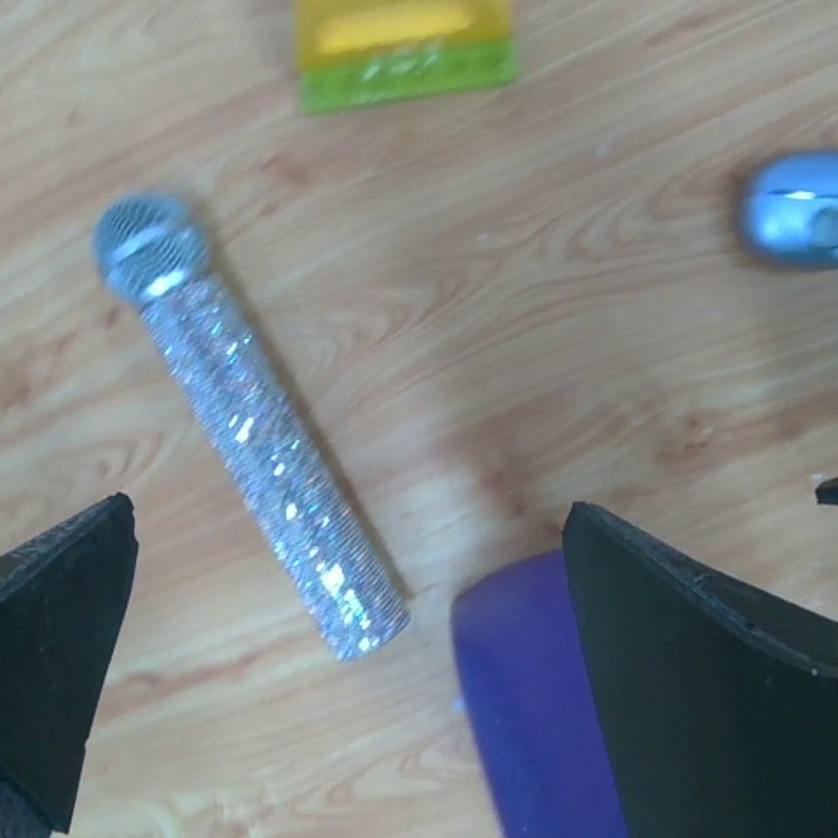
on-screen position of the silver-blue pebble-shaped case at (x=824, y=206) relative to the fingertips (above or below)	above
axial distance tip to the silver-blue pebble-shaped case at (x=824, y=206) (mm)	177
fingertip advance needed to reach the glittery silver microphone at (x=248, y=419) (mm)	133
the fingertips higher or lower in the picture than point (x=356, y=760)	higher
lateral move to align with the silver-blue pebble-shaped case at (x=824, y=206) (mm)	189 to the right
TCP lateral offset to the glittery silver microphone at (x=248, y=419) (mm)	47 to the left
